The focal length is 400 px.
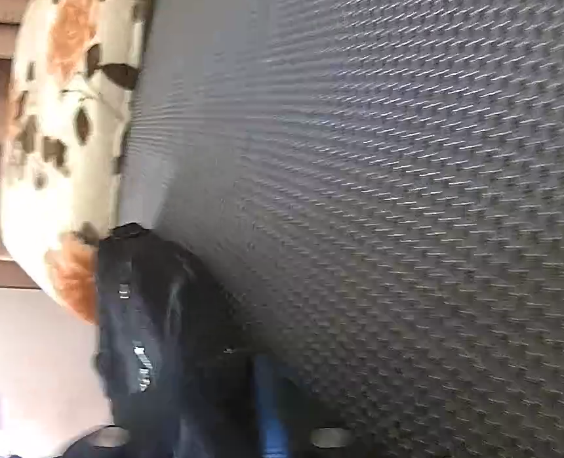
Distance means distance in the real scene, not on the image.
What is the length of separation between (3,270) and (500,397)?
1243 mm

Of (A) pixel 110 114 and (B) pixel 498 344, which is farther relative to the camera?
(A) pixel 110 114

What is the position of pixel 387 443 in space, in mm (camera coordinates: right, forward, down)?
(35, 111, 65)

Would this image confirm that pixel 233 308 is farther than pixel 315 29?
Yes

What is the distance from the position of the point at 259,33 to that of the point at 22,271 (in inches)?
44.93

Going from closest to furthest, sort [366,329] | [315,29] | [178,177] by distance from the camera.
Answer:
[366,329] → [315,29] → [178,177]

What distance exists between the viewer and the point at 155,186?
1.203ft

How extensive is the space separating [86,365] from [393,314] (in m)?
1.598

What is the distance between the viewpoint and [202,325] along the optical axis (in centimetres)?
19.9

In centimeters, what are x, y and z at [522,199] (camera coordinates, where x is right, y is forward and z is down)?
(5.7, 8.4, -0.8)

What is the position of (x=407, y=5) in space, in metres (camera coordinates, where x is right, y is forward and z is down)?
(0.044, 0.116, -0.073)

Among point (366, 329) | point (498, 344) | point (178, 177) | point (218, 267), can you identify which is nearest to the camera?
point (498, 344)

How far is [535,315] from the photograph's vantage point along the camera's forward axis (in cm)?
7.8

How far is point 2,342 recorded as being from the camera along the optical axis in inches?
47.51

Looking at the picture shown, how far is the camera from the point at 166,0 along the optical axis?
40.5cm

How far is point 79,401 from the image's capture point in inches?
56.01

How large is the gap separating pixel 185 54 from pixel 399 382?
308 millimetres

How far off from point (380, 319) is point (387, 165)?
1.88 inches

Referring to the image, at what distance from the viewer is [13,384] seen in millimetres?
1268

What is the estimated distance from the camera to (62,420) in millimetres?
1406

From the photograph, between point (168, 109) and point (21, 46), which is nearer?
point (168, 109)

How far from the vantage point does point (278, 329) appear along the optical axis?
0.560 ft

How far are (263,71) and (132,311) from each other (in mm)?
176
